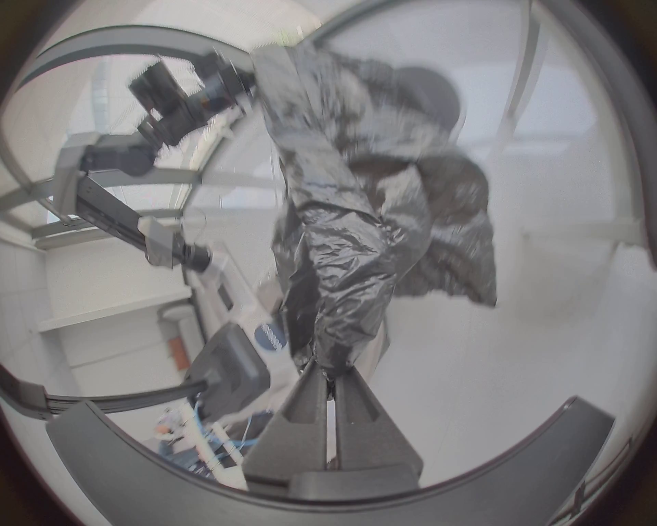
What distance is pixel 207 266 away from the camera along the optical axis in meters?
0.470

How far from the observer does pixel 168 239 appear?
34.4 cm

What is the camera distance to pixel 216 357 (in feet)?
1.062

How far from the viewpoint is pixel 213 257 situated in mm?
479

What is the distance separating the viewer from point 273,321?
1.291 feet
